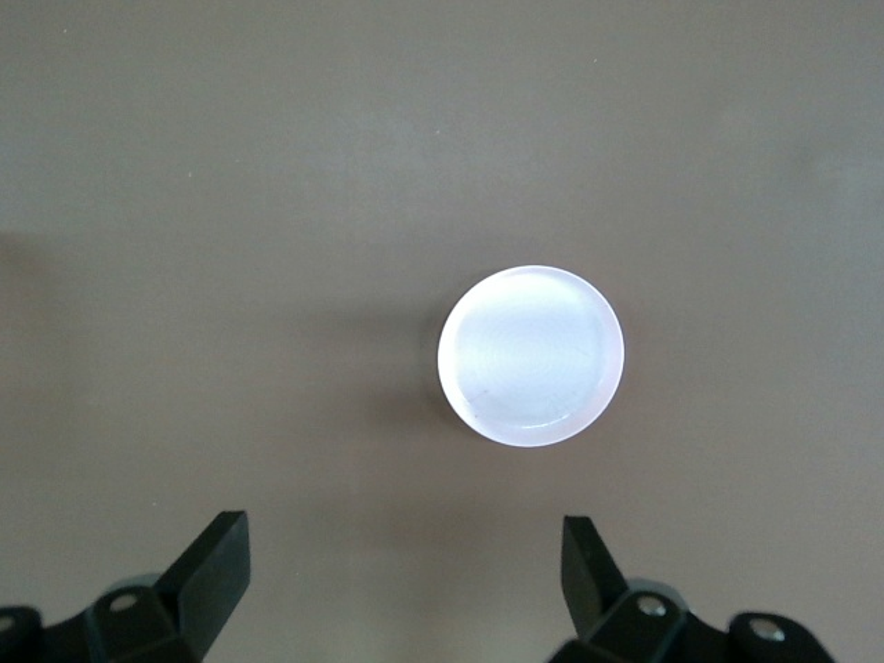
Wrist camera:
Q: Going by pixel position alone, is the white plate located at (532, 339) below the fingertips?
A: no
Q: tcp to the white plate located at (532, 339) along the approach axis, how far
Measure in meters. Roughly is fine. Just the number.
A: 0.38
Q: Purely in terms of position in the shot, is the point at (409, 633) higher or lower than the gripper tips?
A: lower
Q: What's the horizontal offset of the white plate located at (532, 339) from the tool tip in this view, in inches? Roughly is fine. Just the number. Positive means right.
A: +4
